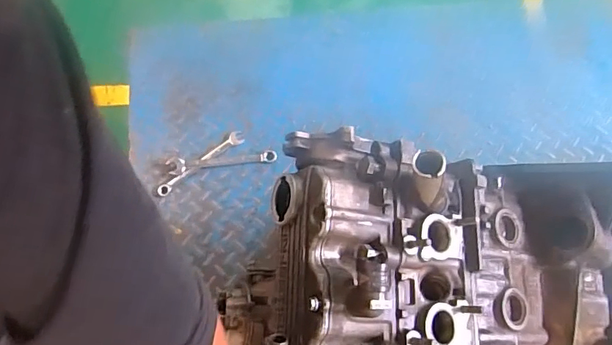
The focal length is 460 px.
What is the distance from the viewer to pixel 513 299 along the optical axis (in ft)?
1.74

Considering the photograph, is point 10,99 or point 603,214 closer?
point 10,99

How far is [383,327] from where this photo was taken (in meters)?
0.45

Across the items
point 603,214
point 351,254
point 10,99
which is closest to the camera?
point 10,99

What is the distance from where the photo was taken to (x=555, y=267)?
0.57m

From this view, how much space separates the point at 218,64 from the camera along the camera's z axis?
0.92m

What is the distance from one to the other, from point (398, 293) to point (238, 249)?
0.44m

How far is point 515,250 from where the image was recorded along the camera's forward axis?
0.55m

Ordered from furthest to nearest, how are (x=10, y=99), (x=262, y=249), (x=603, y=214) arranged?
(x=262, y=249) > (x=603, y=214) > (x=10, y=99)

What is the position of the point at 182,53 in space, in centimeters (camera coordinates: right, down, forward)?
(-24.3, -23.3, 90.8)

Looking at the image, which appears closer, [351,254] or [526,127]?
[351,254]

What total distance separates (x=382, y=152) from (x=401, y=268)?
12.2 cm

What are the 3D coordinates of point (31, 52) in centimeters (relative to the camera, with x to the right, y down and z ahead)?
(-10.8, -4.7, 18.1)

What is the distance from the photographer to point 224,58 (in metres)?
0.92

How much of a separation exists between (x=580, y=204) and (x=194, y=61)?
2.315 ft

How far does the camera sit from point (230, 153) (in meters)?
0.89

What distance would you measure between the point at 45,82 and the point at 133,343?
0.424 ft

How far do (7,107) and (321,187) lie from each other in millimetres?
308

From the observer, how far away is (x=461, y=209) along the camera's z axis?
52.7cm

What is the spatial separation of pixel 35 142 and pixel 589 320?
62.5 cm

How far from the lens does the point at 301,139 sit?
491mm

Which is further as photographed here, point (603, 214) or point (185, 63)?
point (185, 63)

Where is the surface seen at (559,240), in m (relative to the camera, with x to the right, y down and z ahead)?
(0.311, 0.083, 0.566)
